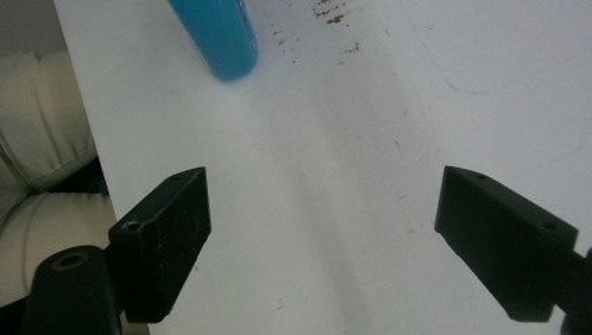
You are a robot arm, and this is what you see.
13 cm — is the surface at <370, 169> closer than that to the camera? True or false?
False
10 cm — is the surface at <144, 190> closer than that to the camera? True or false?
False
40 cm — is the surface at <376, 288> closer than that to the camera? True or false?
True
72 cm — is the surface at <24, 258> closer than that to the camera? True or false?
True
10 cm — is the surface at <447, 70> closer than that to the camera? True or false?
False
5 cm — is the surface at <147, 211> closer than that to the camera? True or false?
False
